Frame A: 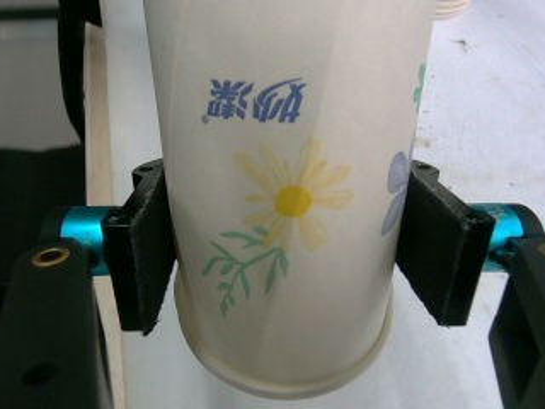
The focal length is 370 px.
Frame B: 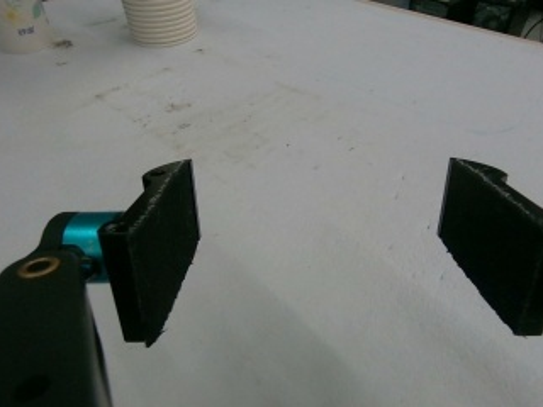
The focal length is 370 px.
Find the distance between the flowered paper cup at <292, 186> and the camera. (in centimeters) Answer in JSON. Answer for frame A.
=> {"result_cm": 7.4}
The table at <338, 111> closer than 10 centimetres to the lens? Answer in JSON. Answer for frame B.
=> {"result": false}
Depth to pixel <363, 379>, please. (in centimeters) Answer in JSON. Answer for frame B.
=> {"result_cm": 14.6}
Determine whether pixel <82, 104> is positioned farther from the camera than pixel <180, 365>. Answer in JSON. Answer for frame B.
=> {"result": true}
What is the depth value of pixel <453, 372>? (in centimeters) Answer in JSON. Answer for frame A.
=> {"result_cm": 16.1}
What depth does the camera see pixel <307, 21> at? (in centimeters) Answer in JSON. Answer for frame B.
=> {"result_cm": 43.8}
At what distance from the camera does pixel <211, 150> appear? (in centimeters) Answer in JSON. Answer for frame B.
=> {"result_cm": 26.0}
